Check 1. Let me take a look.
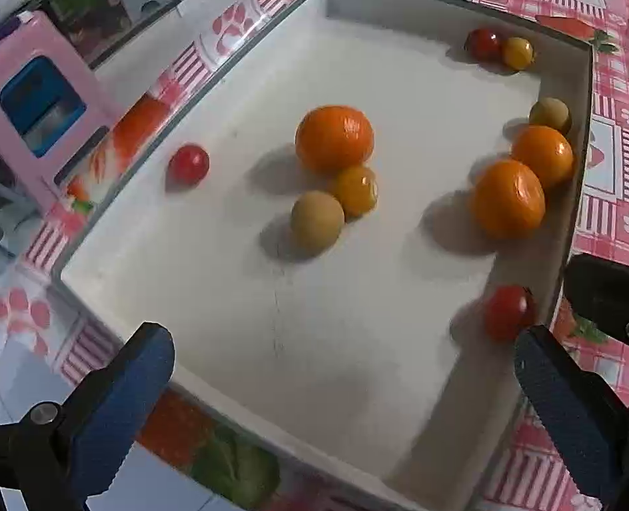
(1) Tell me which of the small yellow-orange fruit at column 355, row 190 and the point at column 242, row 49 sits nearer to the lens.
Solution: The small yellow-orange fruit at column 355, row 190 is in front.
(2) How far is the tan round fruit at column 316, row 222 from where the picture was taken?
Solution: About 18.4 cm.
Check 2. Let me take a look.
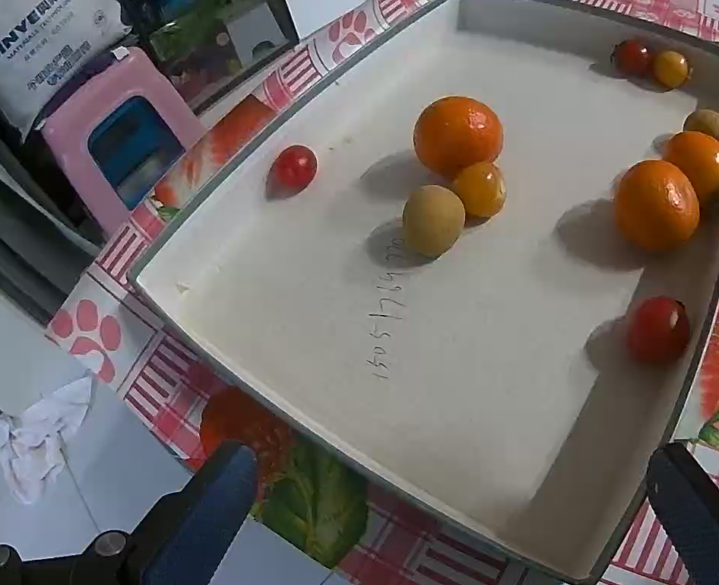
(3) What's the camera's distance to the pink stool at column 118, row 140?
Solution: 91.1 cm, roughly.
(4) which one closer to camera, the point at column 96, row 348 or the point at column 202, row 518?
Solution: The point at column 202, row 518, it seems.
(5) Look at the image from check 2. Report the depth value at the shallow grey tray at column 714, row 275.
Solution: Approximately 13.5 cm.
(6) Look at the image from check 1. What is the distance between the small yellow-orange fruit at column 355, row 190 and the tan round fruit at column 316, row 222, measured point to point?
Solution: Best guess: 2.6 cm.
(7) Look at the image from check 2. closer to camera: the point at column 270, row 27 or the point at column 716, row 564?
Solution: That's the point at column 716, row 564.
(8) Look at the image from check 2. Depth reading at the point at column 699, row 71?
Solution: That's 20.8 cm.
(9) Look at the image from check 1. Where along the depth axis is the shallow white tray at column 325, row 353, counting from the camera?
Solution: Somewhere near 18.0 cm.
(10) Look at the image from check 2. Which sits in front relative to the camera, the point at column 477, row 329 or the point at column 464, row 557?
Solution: The point at column 464, row 557 is nearer.
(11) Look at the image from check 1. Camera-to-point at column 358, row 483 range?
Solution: Its depth is about 13.0 cm.
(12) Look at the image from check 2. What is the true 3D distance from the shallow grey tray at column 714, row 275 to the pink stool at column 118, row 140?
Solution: Looks like 108.2 cm.
